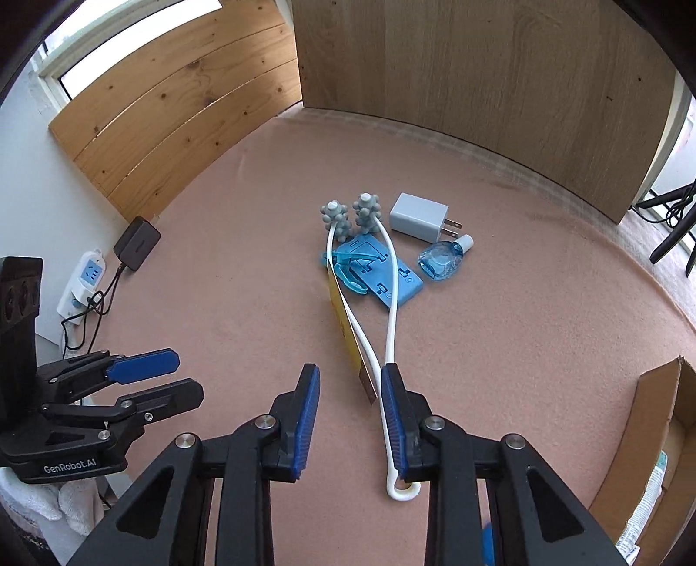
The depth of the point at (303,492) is 16.3 cm.
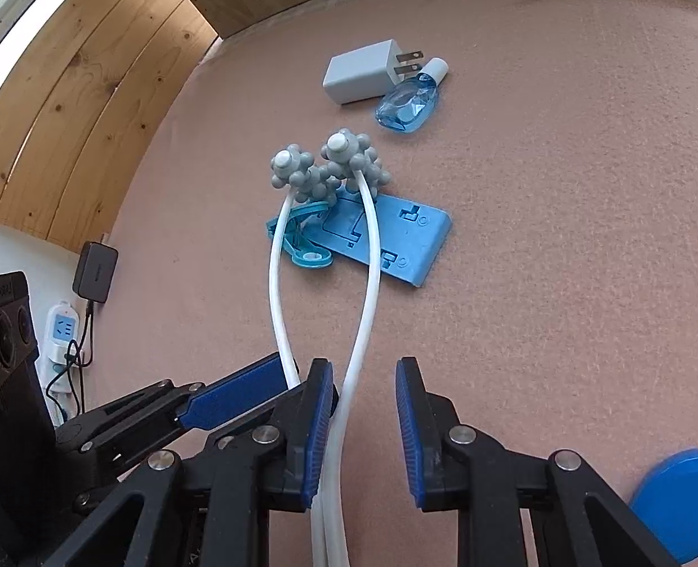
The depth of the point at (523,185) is 14.2 cm.
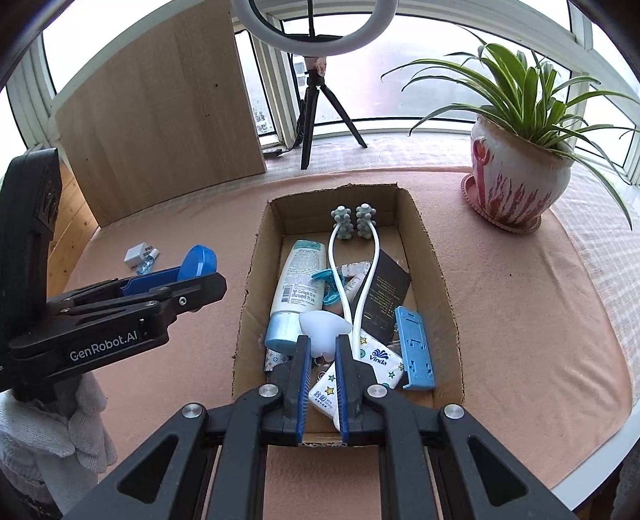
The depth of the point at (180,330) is 27.6 cm.
